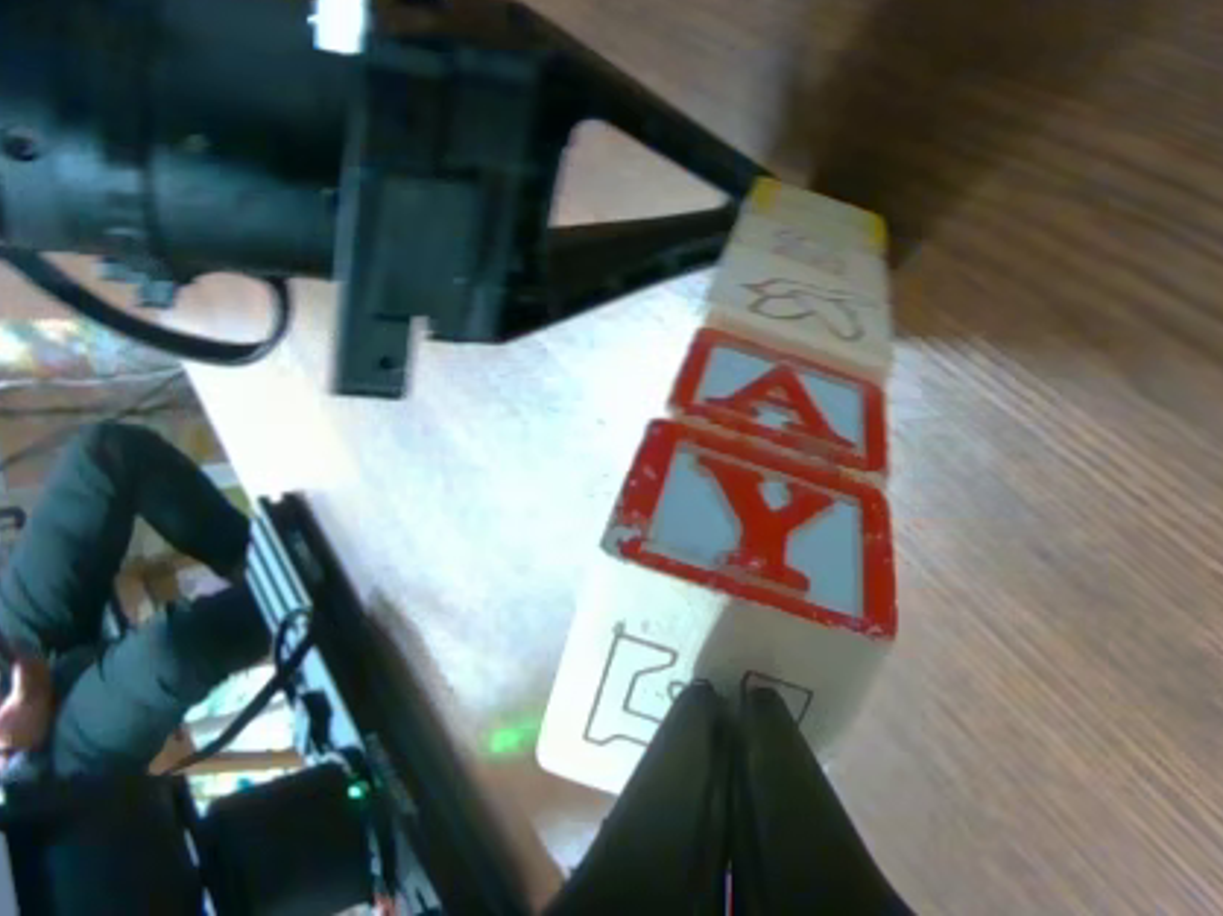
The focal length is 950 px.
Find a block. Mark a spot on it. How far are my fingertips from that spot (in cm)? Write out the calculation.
Where the fingertips would meet: at (724, 734), depth ~ 9.5 cm
Block: at (744, 595), depth ~ 9.4 cm
Forward = object depth - fingertip depth = 9.4 - 9.5 = -0.1 cm
Right of the fingertips ~ 0.2 cm
Down from the fingertips ~ -1.4 cm
Distance = sqrt(forward**2 + right**2 + down**2) = sqrt((-0.1)**2 + 0.2**2 + (-1.4)**2) = 1.4 cm
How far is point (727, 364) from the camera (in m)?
0.135
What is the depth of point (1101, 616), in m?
0.189
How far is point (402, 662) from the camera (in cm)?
44.7
